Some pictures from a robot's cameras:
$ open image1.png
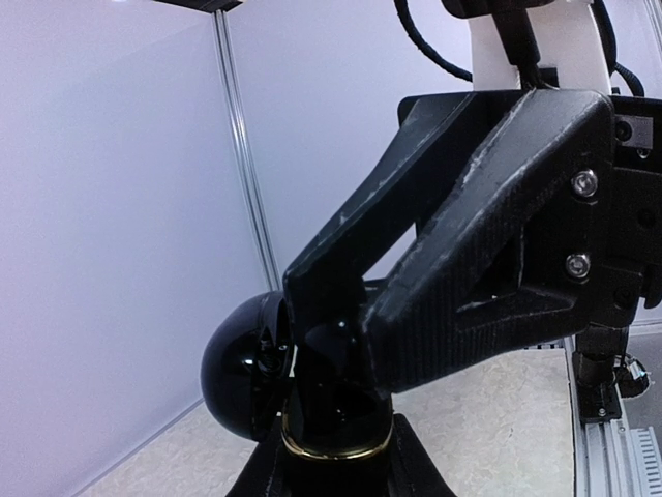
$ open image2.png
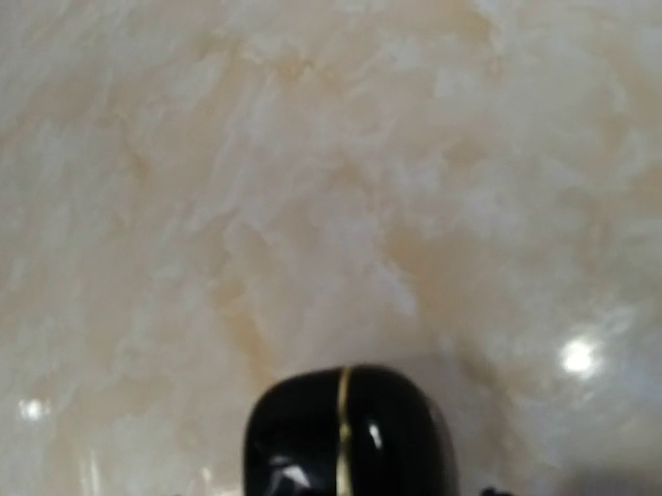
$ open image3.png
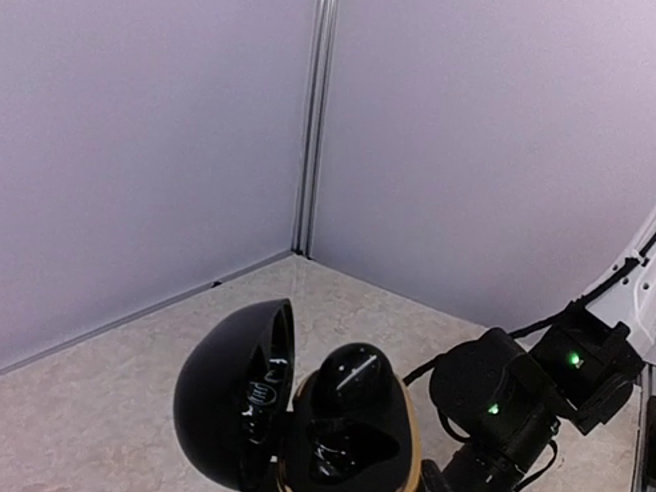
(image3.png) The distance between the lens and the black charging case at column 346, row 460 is 7.5 cm.
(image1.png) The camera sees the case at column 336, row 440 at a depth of 6.9 cm.
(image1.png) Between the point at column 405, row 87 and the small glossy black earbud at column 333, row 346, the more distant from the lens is the point at column 405, row 87.
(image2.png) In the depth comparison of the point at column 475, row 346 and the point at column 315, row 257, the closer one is the point at column 475, row 346.
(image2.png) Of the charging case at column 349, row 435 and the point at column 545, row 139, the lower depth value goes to the charging case at column 349, row 435.
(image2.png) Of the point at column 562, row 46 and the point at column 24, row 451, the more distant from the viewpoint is the point at column 24, row 451.
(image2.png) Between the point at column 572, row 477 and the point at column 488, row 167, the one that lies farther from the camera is the point at column 488, row 167.
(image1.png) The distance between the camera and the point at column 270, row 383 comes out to 8.7 cm.
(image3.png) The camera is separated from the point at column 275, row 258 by 96.5 cm.
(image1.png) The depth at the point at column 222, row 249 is 86.8 cm.
